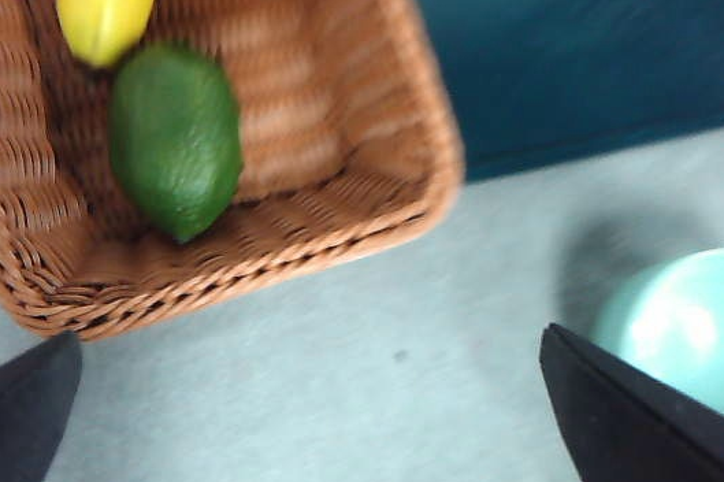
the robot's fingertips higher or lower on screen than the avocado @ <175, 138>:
Lower
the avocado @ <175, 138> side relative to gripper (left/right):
Left
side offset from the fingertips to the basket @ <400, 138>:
Right by 38 mm
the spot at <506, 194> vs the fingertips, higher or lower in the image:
Higher
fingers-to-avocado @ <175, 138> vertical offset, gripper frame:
Up by 5 mm
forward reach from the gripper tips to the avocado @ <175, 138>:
136 mm
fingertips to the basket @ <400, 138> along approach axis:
167 mm
